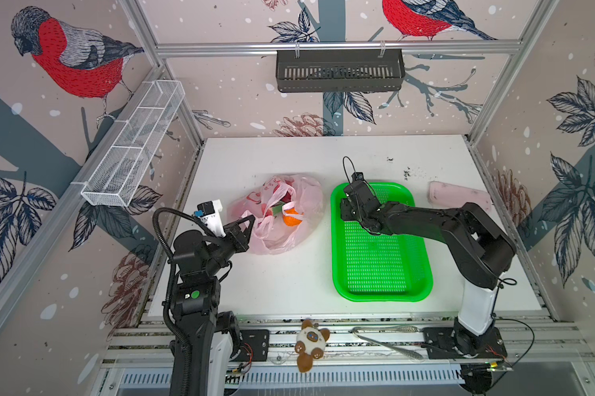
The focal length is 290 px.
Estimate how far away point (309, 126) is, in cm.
125.6
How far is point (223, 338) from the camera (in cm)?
62.1
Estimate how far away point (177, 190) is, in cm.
114.0
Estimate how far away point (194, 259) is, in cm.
55.9
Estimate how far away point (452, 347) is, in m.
0.735
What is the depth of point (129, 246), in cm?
84.6
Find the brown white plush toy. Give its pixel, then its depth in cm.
(312, 340), 72.5 cm
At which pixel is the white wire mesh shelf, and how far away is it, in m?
(150, 116), 0.889 m
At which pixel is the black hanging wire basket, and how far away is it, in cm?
(297, 70), 97.4 cm
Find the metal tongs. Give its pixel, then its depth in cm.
(408, 329), 77.1 cm
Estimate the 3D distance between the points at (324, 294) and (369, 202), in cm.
31.3
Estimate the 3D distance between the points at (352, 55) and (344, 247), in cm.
63.2
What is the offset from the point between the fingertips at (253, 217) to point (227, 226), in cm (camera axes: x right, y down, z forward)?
-4.5, 0.9, -7.3
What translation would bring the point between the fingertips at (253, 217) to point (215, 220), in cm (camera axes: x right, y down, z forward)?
-6.7, -1.0, -9.2
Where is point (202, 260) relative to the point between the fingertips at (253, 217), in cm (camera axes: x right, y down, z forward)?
-6.4, 5.7, -17.4
